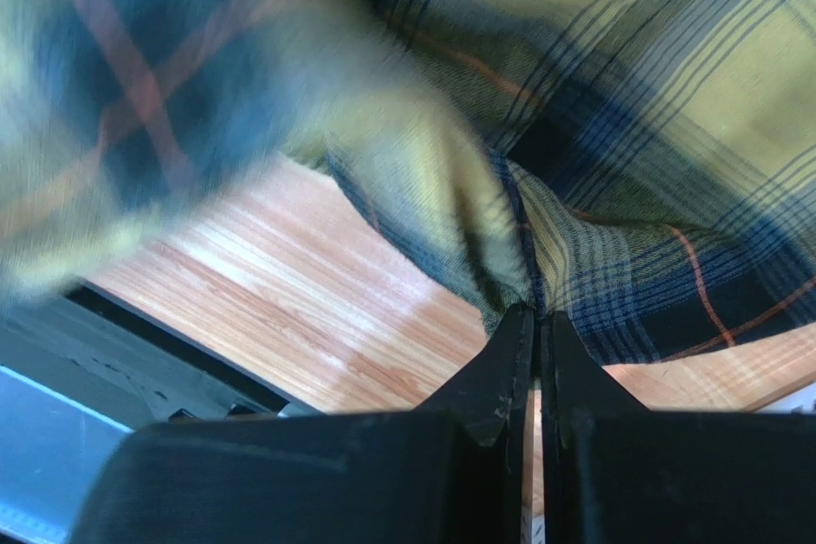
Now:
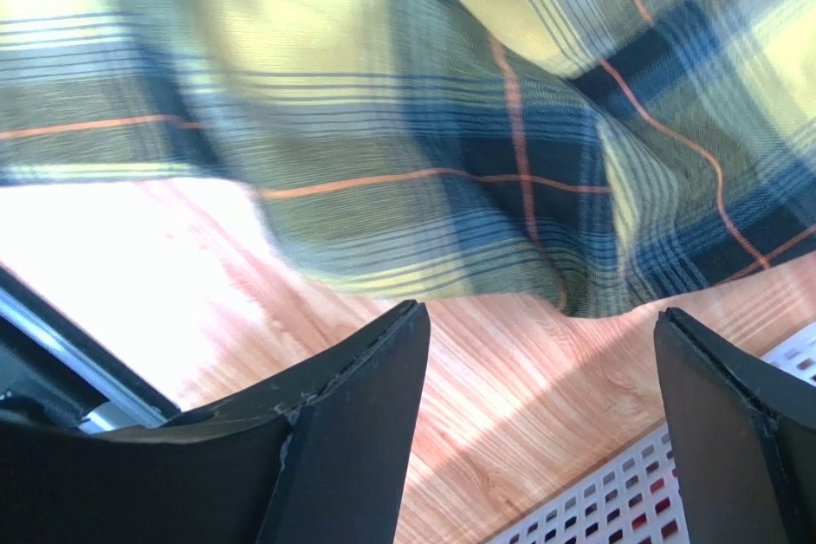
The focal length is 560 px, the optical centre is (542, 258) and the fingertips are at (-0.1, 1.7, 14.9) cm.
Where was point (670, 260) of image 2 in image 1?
[615, 319]
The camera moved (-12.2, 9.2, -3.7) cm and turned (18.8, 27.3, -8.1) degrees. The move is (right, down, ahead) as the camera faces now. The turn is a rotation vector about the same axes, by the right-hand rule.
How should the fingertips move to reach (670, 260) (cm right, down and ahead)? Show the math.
Same point in image 1: (615, 319)
Lens distortion: small
With the camera's turn undone = (615, 319) rotated by (-18.8, -27.3, 8.1) degrees = (305, 524)
Shift in x = 305 − 670 = -365 px
Pixels from centre = 305 − 542 = -237 px
Depth = (focal length × move right − pixels from centre × move ahead) / shift = (560 × (-12.2) − (-237) × (-3.7)) / (-365) = (-6832 − 876.9) / (-365) = -7708.9 / (-365) = 21.1 cm
Right of the camera = (x − centre x) × depth / focal length = (670 − 542) × 21.1 / 560 = 4.8 cm
Down from the camera = (y − centre y) × depth / focal length = (260 − 258) × 21.1 / 560 = 0.1 cm
Offset = (right, down, depth) − fingertips = (4.8, 0.1, 21.1) − (-0.1, 1.7, 14.9) = (4.9, -1.6, 6.2) cm
Between the fingers? no
